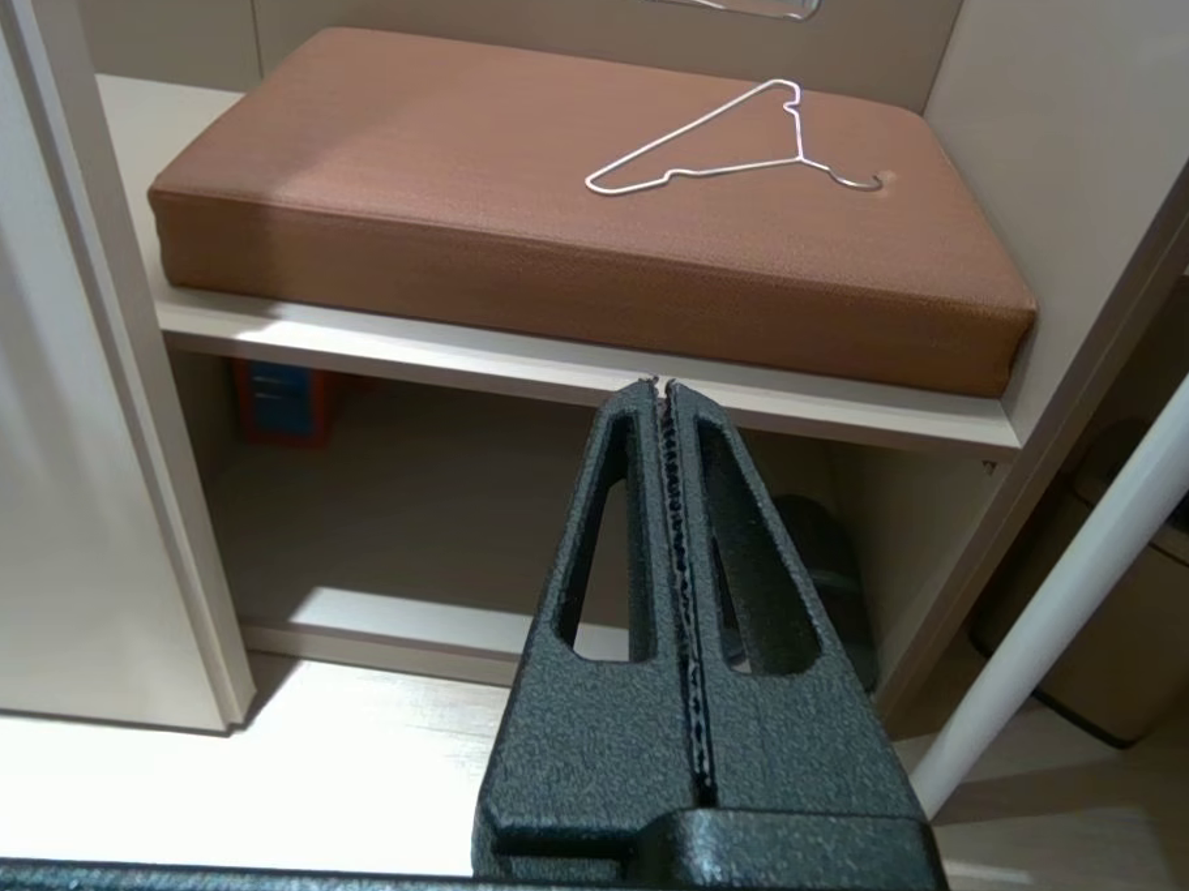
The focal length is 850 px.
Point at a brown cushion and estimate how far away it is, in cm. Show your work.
Pixel: (471, 178)
Endpoints: (189, 145), (1010, 259)
Size in the image = √((1010 - 189)² + (259 - 145)²) = 829 px
True size ≈ 66.1 cm
Depth = focal length × true size / size in the image = 850 × 66.1 / 829 = 67.8 cm
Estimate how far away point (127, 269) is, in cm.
53.6
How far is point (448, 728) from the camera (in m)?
0.865
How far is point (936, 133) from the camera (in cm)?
89.7
